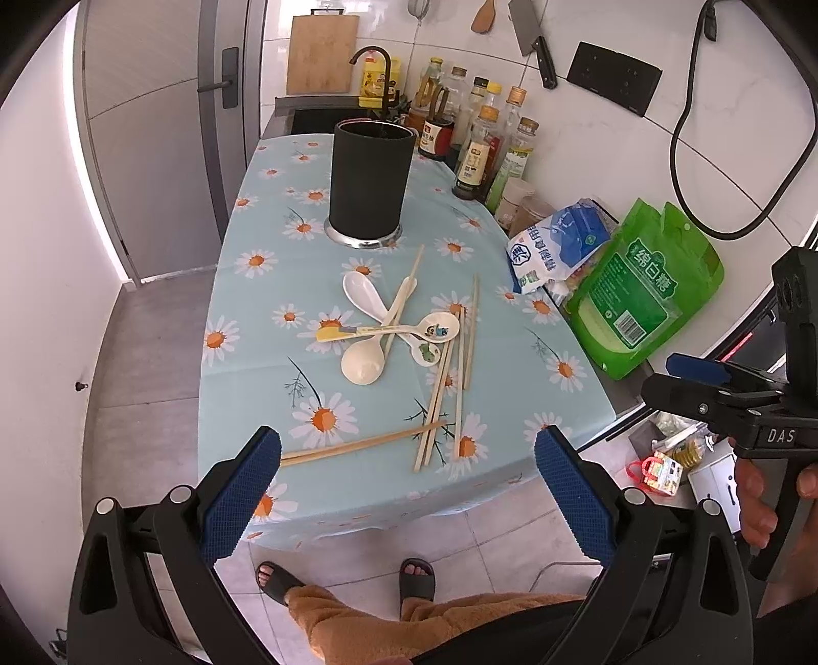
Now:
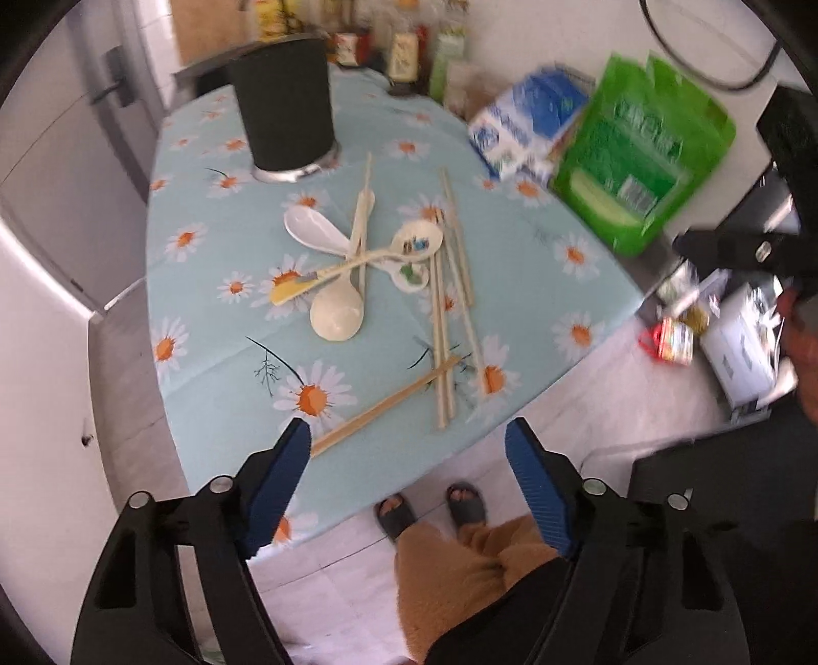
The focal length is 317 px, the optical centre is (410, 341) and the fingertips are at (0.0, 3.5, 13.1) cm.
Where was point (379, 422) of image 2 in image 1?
[369, 451]
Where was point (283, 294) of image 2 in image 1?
[326, 336]
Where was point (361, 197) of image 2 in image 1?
[406, 280]
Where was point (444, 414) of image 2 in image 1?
[420, 461]
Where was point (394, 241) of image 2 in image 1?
[422, 323]
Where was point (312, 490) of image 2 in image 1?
[300, 484]
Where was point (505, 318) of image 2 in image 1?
[490, 404]
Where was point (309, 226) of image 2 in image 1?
[360, 291]
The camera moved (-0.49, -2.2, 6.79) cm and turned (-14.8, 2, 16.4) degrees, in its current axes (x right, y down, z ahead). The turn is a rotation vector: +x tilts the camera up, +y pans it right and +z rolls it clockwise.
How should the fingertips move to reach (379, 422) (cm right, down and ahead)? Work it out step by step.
Same point in image 1: (369, 451)
Lens distortion: too large to triangulate
Depth ≈ 21.7 cm
Right of the camera ≈ -2.2 cm
Down from the camera ≈ 5.7 cm
Offset = (right, down, depth) - fingertips = (-2.2, 5.7, 21.7) - (0.0, 3.5, 13.1) = (-2.2, 2.2, 8.6) cm
Between the fingers? no
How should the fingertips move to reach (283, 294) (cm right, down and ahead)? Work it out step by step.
Same point in image 1: (326, 336)
Lens distortion: too large to triangulate
Depth ≈ 23.5 cm
Right of the camera ≈ -10.1 cm
Down from the camera ≈ -3.7 cm
Offset = (right, down, depth) - fingertips = (-10.1, -3.7, 23.5) - (0.0, 3.5, 13.1) = (-10.1, -7.2, 10.4) cm
Between the fingers? no
